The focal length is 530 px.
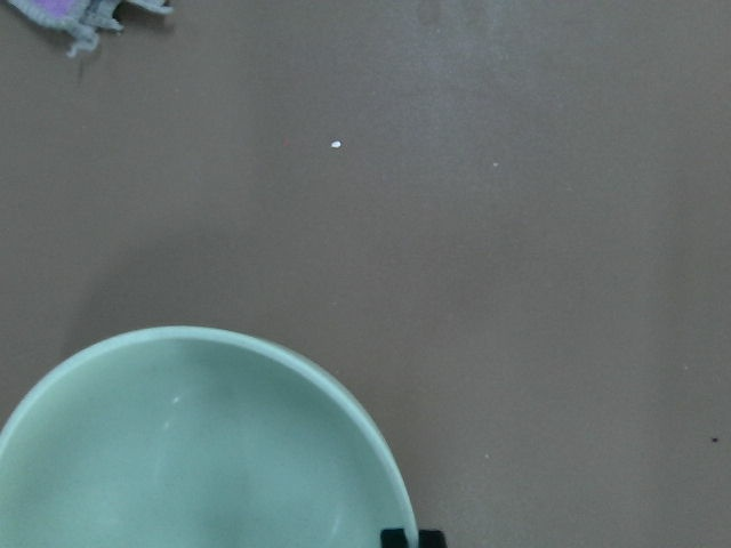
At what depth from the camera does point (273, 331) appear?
208 millimetres

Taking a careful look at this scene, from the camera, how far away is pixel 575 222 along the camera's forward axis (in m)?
0.203

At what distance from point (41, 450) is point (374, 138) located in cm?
15.9

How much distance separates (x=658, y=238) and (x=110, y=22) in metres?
0.229

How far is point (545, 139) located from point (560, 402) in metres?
0.101

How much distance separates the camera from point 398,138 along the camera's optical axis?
206mm

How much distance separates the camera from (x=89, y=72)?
211 millimetres

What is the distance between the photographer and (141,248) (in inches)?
8.28

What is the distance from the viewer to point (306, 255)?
20.7 cm

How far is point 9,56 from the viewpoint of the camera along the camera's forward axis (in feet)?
0.698

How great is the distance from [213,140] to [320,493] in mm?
140

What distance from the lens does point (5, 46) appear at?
0.213 metres

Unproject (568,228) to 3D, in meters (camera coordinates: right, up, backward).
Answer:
(0.077, 0.017, -0.203)

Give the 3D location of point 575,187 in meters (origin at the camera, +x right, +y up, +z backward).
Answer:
(0.080, 0.032, -0.203)

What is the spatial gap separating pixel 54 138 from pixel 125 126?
0.030 meters

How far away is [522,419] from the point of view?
20.4 cm

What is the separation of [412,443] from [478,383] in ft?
0.114

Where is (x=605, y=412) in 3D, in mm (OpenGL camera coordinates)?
(92, -54, -202)
